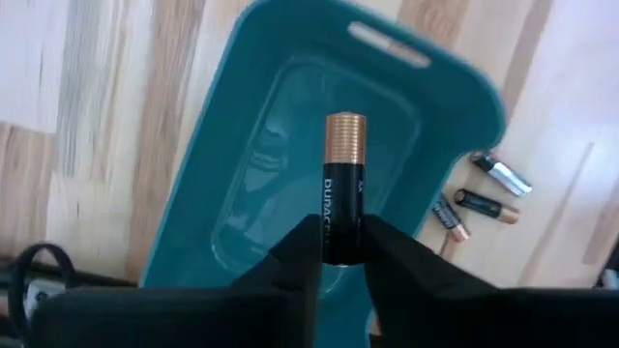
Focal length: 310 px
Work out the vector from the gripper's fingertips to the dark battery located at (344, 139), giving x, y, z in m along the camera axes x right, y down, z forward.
0.000, -0.031, -0.013
